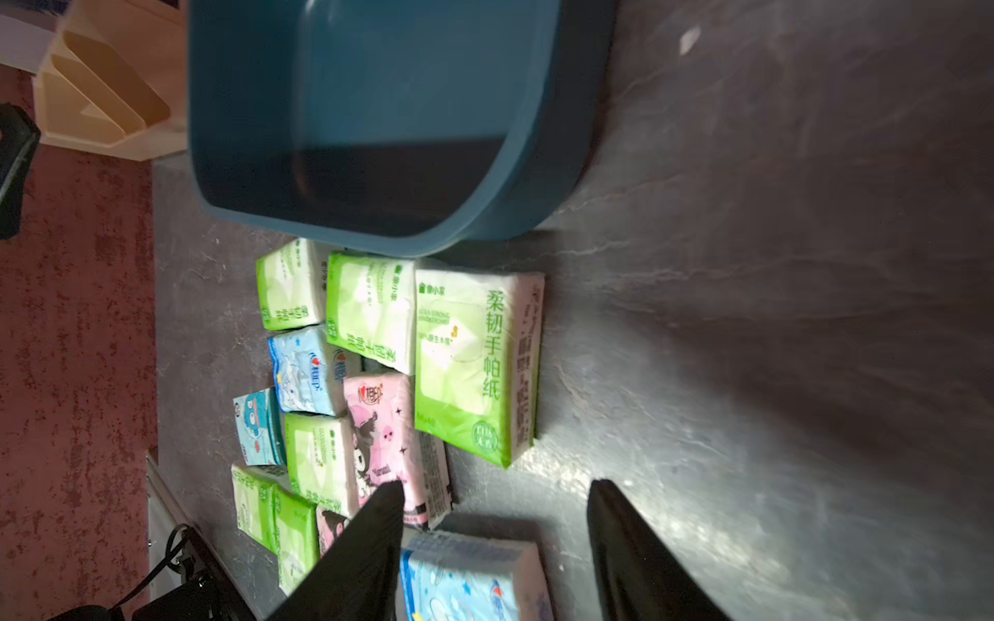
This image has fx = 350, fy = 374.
the 3d offset from hand to the green plastic-wrapped tissue packet seen at 478,311 in hand frame
Measure in cm. A rough figure will do.
left 1 cm, then up 2 cm, then forward 6 cm

